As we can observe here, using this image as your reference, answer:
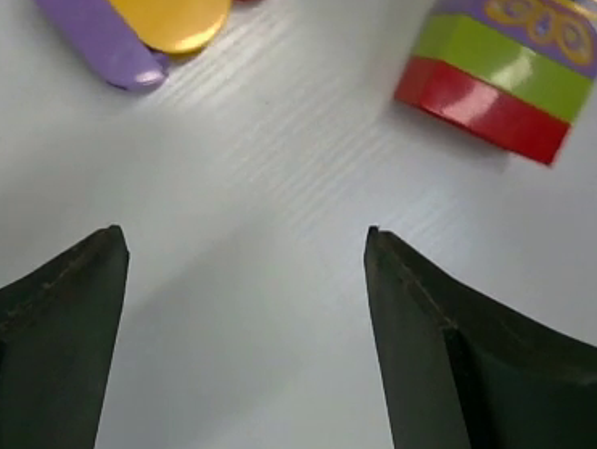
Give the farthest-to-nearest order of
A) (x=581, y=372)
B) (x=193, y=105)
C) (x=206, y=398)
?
1. (x=206, y=398)
2. (x=193, y=105)
3. (x=581, y=372)

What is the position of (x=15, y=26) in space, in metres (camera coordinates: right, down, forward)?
(-0.108, -0.075, 0.228)

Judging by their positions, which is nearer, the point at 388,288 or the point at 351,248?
the point at 388,288

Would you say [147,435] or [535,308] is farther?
[535,308]

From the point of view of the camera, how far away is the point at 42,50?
23.2cm

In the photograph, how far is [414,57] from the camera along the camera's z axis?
0.861ft

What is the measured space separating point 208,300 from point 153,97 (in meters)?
0.086

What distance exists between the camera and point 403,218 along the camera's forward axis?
27.8 centimetres

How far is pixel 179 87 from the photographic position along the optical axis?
24.7cm

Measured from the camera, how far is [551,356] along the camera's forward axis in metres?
0.075

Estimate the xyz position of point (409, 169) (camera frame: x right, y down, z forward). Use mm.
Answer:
(48, -24, 275)

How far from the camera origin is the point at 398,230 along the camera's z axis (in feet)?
0.915

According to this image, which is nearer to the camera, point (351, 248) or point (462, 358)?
point (462, 358)

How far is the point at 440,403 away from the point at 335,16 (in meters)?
0.200

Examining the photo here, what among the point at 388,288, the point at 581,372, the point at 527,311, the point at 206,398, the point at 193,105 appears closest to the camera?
the point at 581,372

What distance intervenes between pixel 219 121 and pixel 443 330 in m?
0.182

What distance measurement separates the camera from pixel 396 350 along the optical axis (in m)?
0.119

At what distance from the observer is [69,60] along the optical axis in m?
0.235

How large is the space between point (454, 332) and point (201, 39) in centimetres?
16.2

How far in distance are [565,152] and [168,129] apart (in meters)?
0.180

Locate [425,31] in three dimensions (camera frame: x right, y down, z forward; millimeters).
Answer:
(53, -81, 260)

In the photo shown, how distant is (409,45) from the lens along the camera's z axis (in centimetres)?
26.7

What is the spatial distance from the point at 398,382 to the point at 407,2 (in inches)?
7.57
